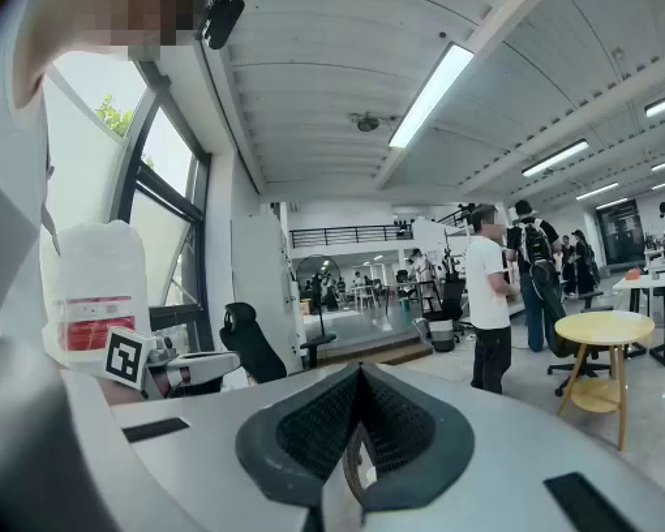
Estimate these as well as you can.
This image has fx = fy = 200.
[request] Could you estimate how far pixel column 181, row 230 is from the camera?
[reply] 1.54 metres
[request] How far is pixel column 270, row 112 from me, looking through this camera?
[reply] 1.71 metres
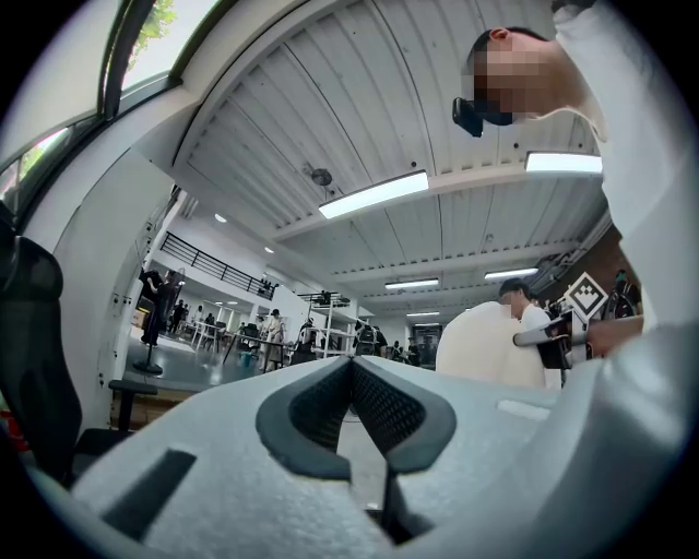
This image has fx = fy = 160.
[request] Could you estimate how far pixel column 341, row 158 is from the camera?
[reply] 1.56 metres
[request] How far is pixel column 217, row 178 from me, looking through this camera?
[reply] 1.74 metres
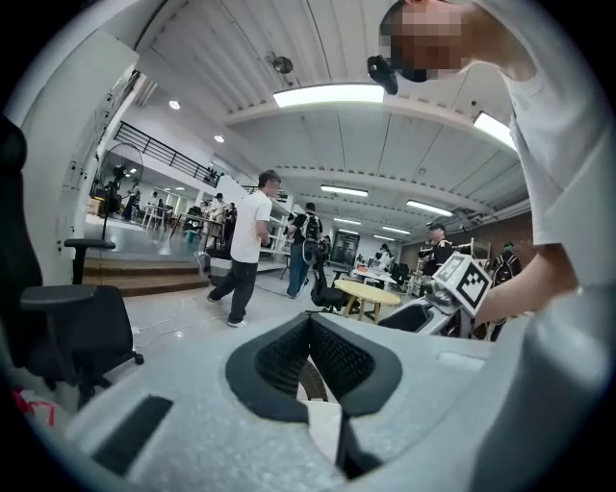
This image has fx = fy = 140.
[request] Could you estimate how far pixel column 372, row 127 is from the camera?
[reply] 1.72 metres
[request] How far is pixel column 324, row 208 from me, looking through this camera?
[reply] 5.09 metres
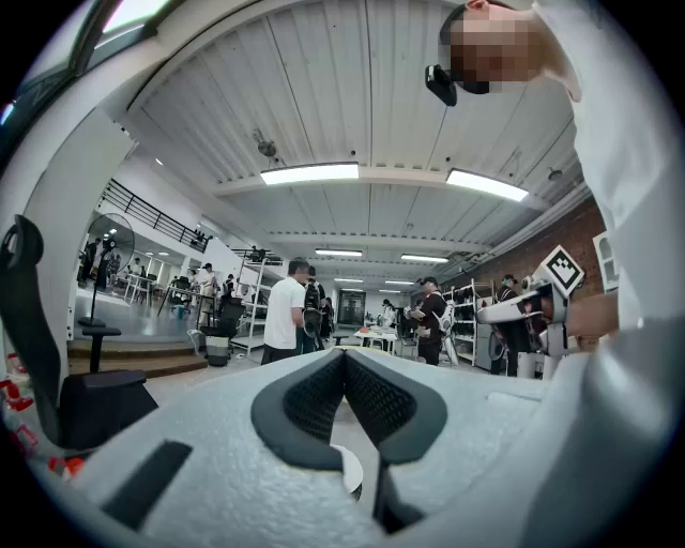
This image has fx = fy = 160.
[request] Could you estimate how far pixel column 431, row 204 is from the camera?
[reply] 2.43 metres
[request] How far is pixel column 364, row 149 from me, looking through this camera?
[reply] 1.65 metres
